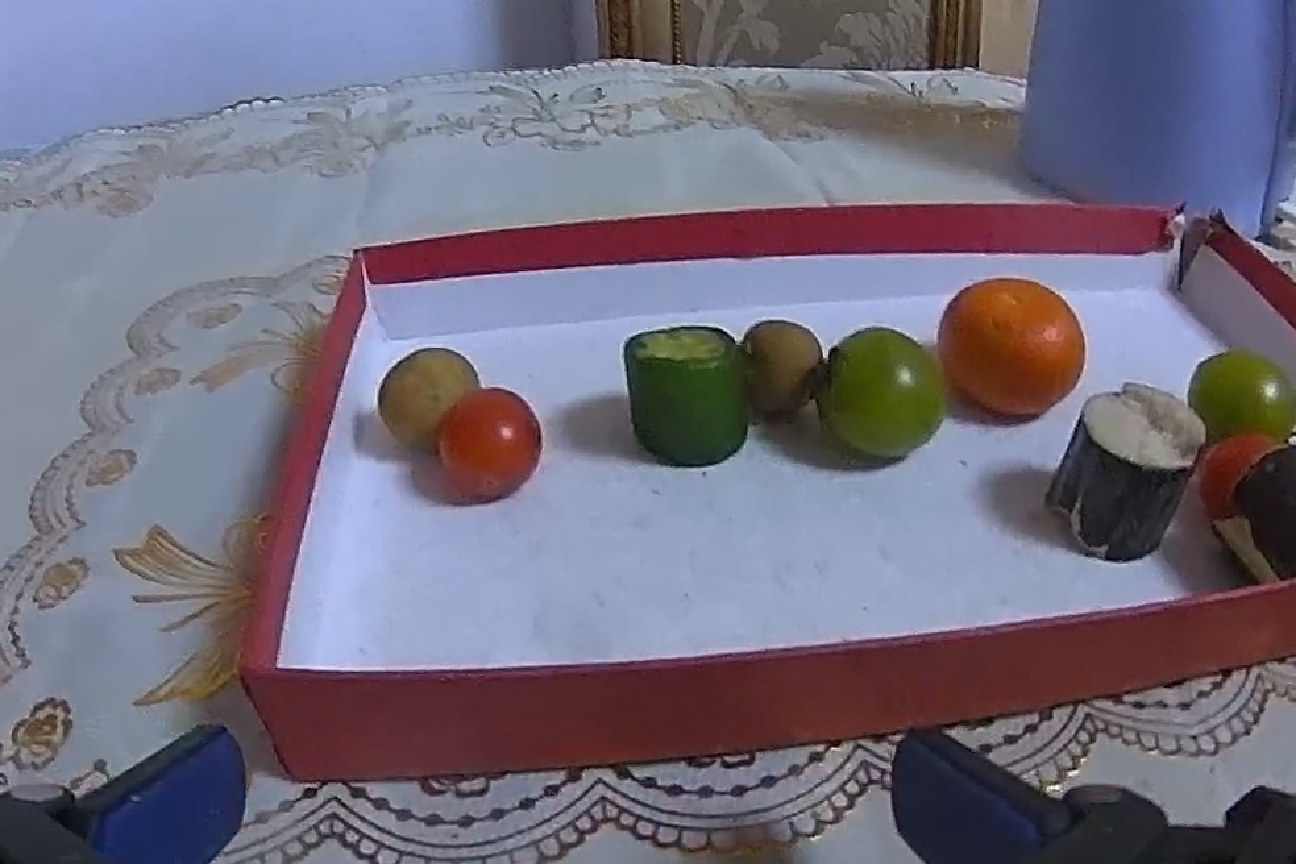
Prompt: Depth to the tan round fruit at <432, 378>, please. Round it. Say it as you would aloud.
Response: Twenty-six centimetres

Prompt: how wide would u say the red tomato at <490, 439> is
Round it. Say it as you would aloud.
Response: Three centimetres

